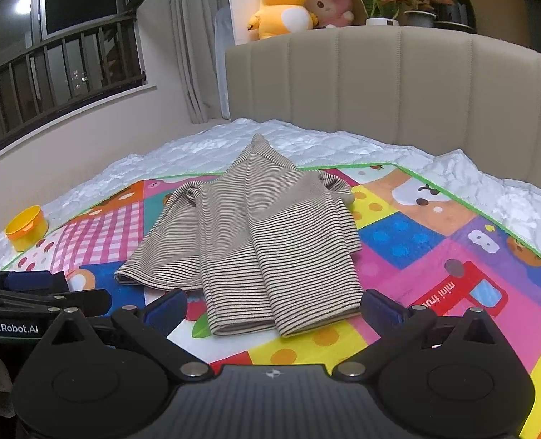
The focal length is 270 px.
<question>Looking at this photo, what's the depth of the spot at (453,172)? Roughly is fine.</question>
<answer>About 43 cm.</answer>
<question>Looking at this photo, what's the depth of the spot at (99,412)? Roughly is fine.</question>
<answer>About 3 cm.</answer>
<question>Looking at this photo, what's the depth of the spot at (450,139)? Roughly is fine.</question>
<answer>About 49 cm.</answer>
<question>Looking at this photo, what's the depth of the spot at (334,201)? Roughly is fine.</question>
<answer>About 30 cm.</answer>
